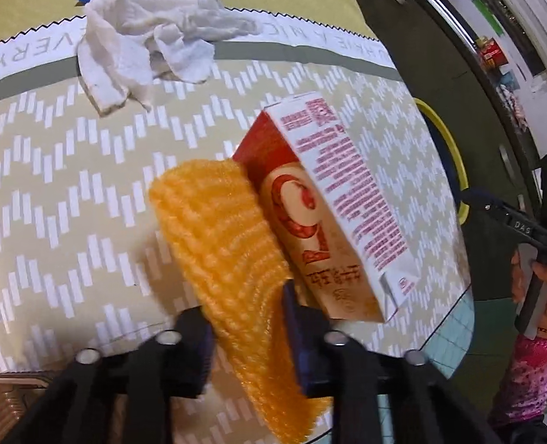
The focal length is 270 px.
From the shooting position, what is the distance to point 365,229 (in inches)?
4.52

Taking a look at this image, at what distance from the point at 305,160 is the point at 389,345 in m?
0.158

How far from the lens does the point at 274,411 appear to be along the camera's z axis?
89mm

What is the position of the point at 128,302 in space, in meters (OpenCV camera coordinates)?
(-0.067, 0.038, 0.107)

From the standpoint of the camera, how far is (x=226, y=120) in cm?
15.1

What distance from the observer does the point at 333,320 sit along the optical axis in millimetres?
157

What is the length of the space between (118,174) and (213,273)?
0.248 ft

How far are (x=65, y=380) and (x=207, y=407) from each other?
0.285ft

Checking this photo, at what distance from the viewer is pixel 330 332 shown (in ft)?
0.272

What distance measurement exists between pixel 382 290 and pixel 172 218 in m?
0.095

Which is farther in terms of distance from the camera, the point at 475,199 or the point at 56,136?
the point at 475,199

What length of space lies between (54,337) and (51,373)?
2.0cm

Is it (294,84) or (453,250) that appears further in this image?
(453,250)

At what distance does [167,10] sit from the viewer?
12.3 cm

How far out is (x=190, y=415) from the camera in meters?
0.106

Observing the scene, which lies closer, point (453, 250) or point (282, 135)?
point (282, 135)

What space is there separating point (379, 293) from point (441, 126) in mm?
485

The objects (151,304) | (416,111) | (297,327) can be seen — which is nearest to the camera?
(297,327)

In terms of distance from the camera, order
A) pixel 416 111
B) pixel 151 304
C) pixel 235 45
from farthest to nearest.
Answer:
1. pixel 416 111
2. pixel 235 45
3. pixel 151 304

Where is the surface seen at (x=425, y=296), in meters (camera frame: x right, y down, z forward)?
(0.141, 0.067, 0.209)

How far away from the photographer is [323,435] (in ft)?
0.445

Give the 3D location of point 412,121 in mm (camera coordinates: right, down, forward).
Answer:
(166, -117, 267)

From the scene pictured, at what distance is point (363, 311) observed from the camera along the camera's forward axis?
12.1 cm
